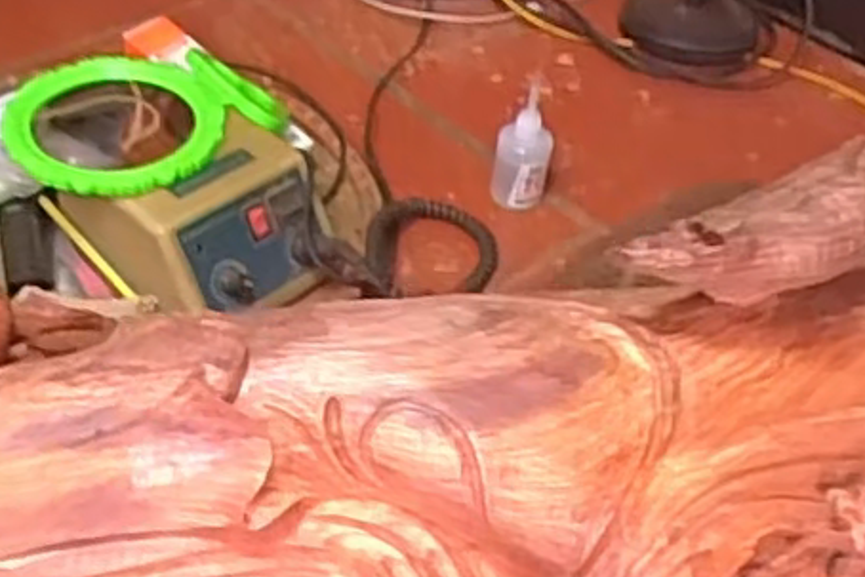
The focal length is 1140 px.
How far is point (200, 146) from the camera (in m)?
0.688
